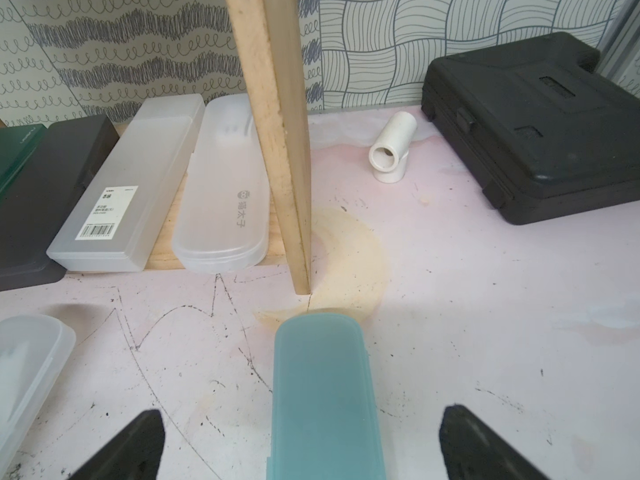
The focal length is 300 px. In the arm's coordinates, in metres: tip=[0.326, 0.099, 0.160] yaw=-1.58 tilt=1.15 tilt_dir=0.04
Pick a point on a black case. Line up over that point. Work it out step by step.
Black case: pixel (564, 147)
Where the gripper would land: (321, 470)
Error right in the image ~ 0.231 m
Error up in the image ~ 0.219 m
Image right, in the arm's axes = (cos(yaw), sin(yaw)) = (cos(-1.58), sin(-1.58)) = (-0.009, -1.000)
Image up, in the arm's axes = (-sin(yaw), cos(yaw)) = (1.000, -0.009)
Move = error right * image right + error up * image up = 0.231 * (-0.009, -1.000) + 0.219 * (1.000, -0.009) = (0.217, -0.233) m
Goal = tip + move = (0.326, 0.099) + (0.217, -0.233) = (0.543, -0.134) m
Length of the move = sqrt(0.217**2 + (-0.233)**2) = 0.318 m
Lined up to begin with (within 0.02 m)? 0.318 >= 0.02, so no
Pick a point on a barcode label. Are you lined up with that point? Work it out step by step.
Barcode label: pixel (116, 197)
Where the gripper would land: (321, 470)
Error right in the image ~ -0.166 m
Error up in the image ~ 0.174 m
Image right, in the arm's axes = (cos(yaw), sin(yaw)) = (cos(-1.58), sin(-1.58)) = (-0.009, -1.000)
Image up, in the arm's axes = (-sin(yaw), cos(yaw)) = (1.000, -0.009)
Move = error right * image right + error up * image up = -0.166 * (-0.009, -1.000) + 0.174 * (1.000, -0.009) = (0.175, 0.164) m
Goal = tip + move = (0.326, 0.099) + (0.175, 0.164) = (0.501, 0.263) m
Length of the move = sqrt(0.175**2 + 0.164**2) = 0.240 m
Lined up (within 0.02 m)? 0.240 >= 0.02, so no
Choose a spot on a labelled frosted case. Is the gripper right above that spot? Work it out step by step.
Labelled frosted case: pixel (107, 236)
Where the gripper would land: (321, 470)
Error right in the image ~ -0.157 m
Error up in the image ~ 0.135 m
Image right, in the arm's axes = (cos(yaw), sin(yaw)) = (cos(-1.58), sin(-1.58)) = (-0.009, -1.000)
Image up, in the arm's axes = (-sin(yaw), cos(yaw)) = (1.000, -0.009)
Move = error right * image right + error up * image up = -0.157 * (-0.009, -1.000) + 0.135 * (1.000, -0.009) = (0.136, 0.156) m
Goal = tip + move = (0.326, 0.099) + (0.136, 0.156) = (0.462, 0.255) m
Length of the move = sqrt(0.136**2 + 0.156**2) = 0.207 m
Lined up (within 0.02 m)? 0.207 >= 0.02, so no
